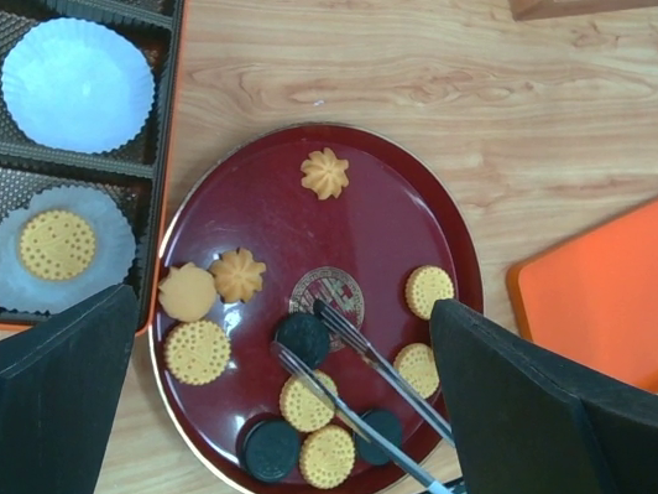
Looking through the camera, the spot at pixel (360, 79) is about 47.8 centimeters away.
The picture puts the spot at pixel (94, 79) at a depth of 35.4 centimeters.
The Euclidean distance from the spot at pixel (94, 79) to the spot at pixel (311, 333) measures 24.8 centimeters.
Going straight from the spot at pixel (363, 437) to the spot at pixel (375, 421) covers 1.8 centimeters.
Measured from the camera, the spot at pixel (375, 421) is 44.9 centimeters away.
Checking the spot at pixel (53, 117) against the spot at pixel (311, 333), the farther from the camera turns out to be the spot at pixel (311, 333).
